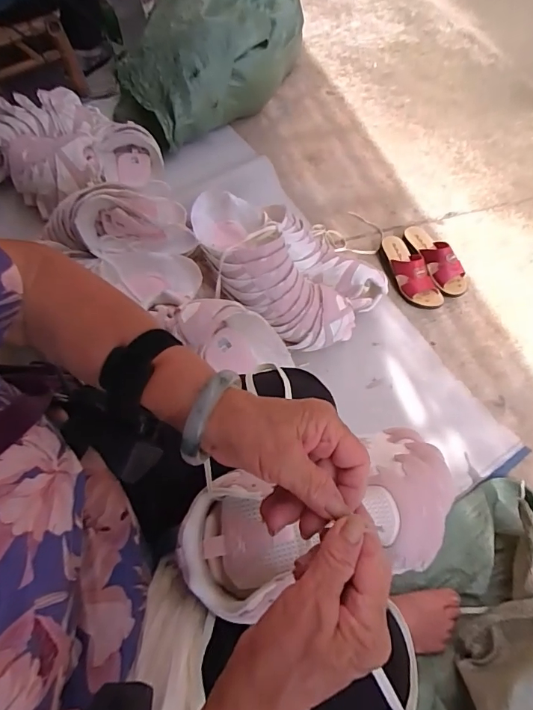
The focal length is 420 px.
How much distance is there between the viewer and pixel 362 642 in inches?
9.30

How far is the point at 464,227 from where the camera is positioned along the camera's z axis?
118.5 cm

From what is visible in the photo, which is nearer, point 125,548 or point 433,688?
point 125,548

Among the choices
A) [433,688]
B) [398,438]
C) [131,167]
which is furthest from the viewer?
[131,167]

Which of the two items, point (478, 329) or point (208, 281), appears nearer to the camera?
point (208, 281)

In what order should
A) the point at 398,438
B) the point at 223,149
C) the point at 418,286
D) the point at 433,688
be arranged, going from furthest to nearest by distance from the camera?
the point at 223,149, the point at 418,286, the point at 433,688, the point at 398,438

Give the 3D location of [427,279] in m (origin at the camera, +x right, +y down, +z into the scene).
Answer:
(0.396, -0.191, 1.011)

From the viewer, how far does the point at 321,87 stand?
1.44 meters

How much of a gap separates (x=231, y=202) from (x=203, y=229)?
81 millimetres

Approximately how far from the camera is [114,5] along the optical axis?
133.2 cm

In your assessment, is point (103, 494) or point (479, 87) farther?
point (479, 87)

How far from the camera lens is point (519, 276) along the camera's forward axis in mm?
1109

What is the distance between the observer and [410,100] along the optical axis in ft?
4.70

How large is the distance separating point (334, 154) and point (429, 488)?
1156 millimetres

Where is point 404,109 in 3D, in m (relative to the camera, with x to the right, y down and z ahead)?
(0.490, -0.873, 1.402)

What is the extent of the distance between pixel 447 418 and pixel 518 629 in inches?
14.44

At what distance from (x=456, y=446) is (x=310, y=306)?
418 millimetres

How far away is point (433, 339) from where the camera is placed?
1.02 meters

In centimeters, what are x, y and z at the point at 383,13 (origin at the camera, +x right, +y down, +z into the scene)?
(52.5, -153.9, 173.7)

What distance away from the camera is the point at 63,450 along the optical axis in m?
0.31

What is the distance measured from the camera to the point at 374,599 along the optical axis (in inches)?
9.77

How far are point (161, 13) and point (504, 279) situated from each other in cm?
122.8

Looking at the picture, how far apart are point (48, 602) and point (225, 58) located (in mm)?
1276
